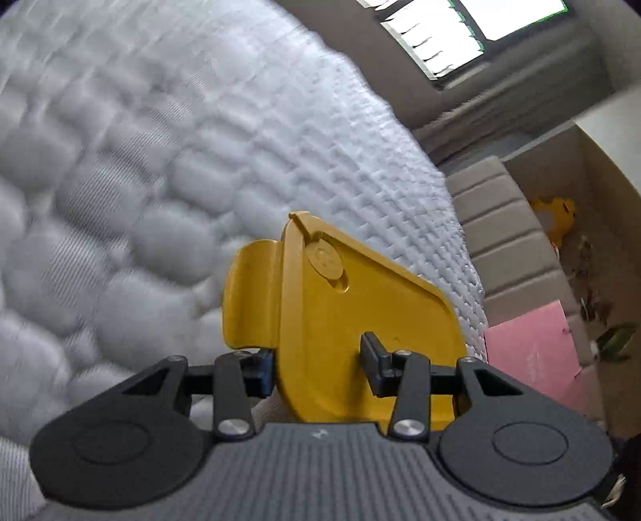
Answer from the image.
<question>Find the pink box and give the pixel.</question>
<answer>(533, 349)</answer>
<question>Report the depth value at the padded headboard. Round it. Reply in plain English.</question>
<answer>About 101 centimetres.</answer>
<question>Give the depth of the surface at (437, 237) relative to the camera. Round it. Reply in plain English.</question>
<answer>I'd estimate 77 centimetres.</answer>
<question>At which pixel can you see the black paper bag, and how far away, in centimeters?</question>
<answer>The camera can't see the black paper bag from here.</answer>
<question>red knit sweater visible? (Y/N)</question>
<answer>N</answer>
